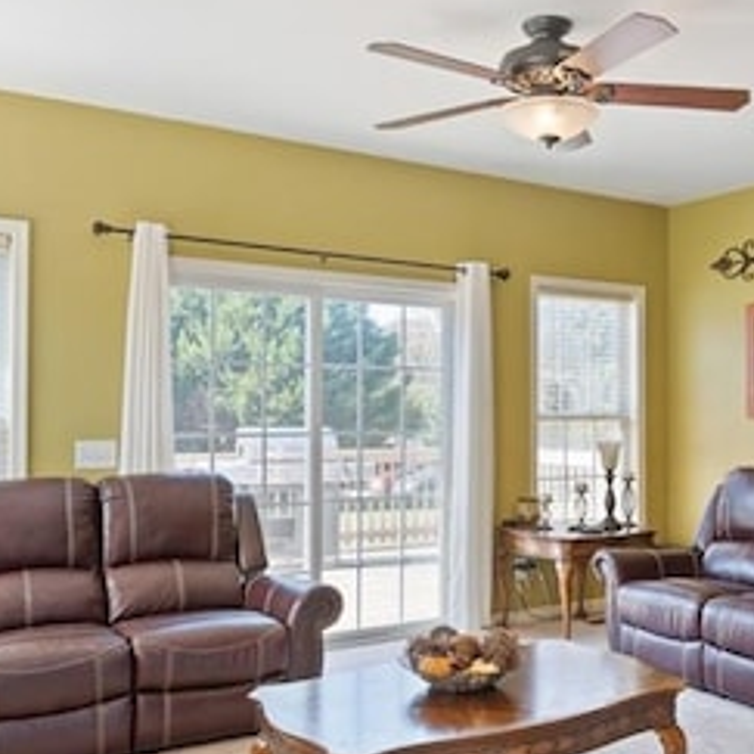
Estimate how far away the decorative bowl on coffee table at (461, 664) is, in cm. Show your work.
Endpoints: (403, 657), (519, 661)
Physical size ≈ 35.9 cm
Apparent size = √((519 - 403)² + (661 - 657)²) = 116 px
Focal length ≈ 1040 px
Depth = focal length × physical size / apparent size = 1040 × 35.9 / 116 = 321.9 cm
